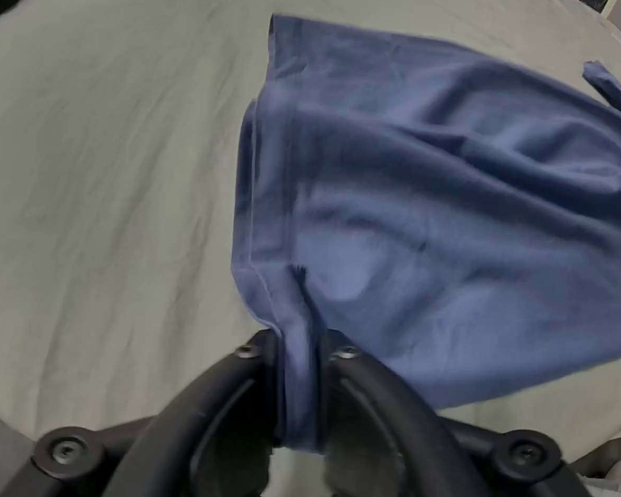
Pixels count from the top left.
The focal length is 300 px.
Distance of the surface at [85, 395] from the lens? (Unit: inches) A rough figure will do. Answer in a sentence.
The camera sees the surface at [85, 395] at a depth of 4in.

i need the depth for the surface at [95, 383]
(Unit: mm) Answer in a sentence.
Looking through the camera, the surface at [95, 383] is about 114mm away.

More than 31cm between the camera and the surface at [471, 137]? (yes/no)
no

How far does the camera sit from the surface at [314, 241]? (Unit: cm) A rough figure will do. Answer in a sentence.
From the lens, the surface at [314, 241] is about 15cm away.

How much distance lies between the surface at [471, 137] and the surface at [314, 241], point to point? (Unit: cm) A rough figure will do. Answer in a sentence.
The Euclidean distance from the surface at [471, 137] to the surface at [314, 241] measures 12cm.

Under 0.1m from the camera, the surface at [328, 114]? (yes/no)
no

